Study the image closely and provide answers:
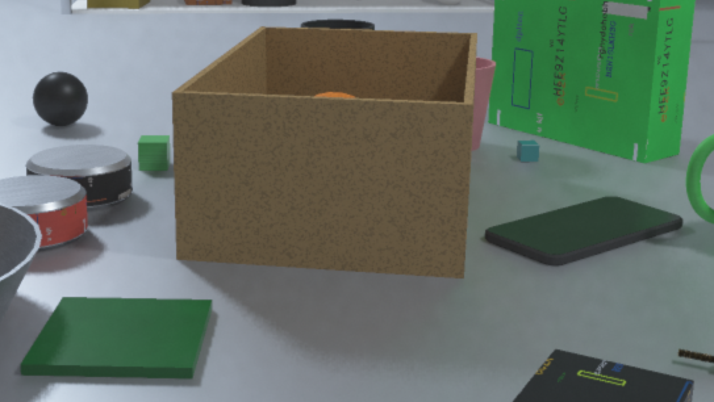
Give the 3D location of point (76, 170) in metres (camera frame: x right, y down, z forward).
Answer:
(-0.220, -0.024, 0.841)

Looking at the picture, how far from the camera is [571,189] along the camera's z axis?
0.936 metres

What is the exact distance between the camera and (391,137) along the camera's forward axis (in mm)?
712

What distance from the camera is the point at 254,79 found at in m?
0.959

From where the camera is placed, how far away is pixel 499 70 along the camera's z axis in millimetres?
1137

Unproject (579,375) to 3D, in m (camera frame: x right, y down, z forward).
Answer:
(0.110, 0.086, 0.545)

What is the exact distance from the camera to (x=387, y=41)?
3.244ft

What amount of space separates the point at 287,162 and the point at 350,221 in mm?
59

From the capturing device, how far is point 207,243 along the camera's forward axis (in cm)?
75.0

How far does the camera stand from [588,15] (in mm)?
1036

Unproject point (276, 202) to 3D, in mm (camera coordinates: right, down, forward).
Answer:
(-55, 1, 735)

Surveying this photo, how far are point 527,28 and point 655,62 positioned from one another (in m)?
0.151

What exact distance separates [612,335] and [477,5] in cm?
144.7

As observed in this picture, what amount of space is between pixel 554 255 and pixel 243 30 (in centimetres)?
108.2

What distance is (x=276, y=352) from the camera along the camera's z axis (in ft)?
2.035

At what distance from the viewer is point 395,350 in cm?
62.8
